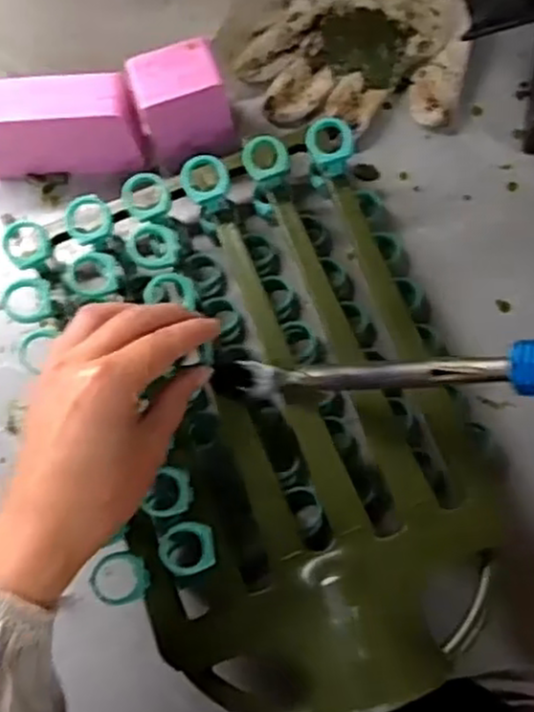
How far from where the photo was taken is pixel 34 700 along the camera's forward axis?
13.17 inches

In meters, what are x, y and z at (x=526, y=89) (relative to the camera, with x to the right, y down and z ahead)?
(0.186, -0.190, 0.517)

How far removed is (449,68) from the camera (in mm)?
507

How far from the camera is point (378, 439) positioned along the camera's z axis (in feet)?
1.369

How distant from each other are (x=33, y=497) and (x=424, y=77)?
379mm

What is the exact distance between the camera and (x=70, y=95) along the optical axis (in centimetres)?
46.2

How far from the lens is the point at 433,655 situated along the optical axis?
1.222 ft

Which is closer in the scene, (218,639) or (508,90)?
(218,639)

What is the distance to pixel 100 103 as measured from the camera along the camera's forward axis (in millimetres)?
459

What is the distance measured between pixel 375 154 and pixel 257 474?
0.245 meters

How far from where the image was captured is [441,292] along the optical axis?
1.567 ft

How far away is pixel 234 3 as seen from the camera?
47.5cm

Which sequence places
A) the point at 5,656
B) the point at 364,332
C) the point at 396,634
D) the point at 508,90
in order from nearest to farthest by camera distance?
1. the point at 5,656
2. the point at 396,634
3. the point at 364,332
4. the point at 508,90

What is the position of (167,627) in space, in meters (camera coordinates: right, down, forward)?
(-0.053, 0.146, 0.398)

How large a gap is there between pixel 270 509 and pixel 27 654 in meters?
0.140

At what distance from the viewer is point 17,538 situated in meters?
0.334

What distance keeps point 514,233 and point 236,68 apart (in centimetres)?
22.9

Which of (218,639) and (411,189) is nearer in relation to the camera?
(218,639)

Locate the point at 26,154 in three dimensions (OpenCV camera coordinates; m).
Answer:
(-0.159, -0.134, 0.495)

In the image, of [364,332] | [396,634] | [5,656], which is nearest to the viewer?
[5,656]

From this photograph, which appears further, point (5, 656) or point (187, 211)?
point (187, 211)

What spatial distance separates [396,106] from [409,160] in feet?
0.139

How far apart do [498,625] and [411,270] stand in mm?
224
